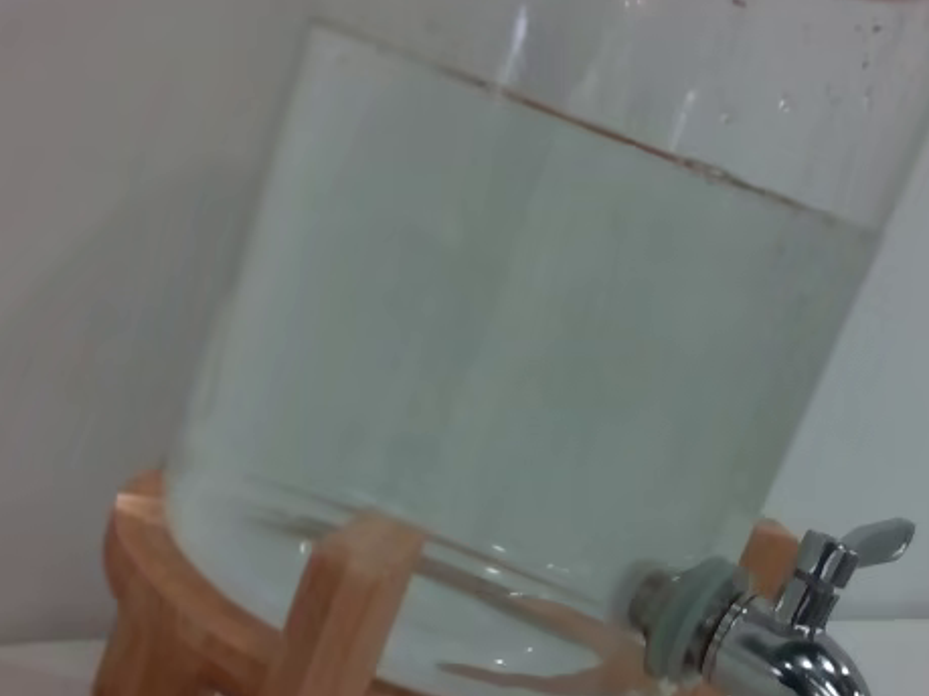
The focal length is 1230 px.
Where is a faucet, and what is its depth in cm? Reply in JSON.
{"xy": [755, 648], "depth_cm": 27.4}
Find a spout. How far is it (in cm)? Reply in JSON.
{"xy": [792, 674], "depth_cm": 26.9}
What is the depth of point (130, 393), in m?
0.41
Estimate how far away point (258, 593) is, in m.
0.28
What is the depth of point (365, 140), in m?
0.26
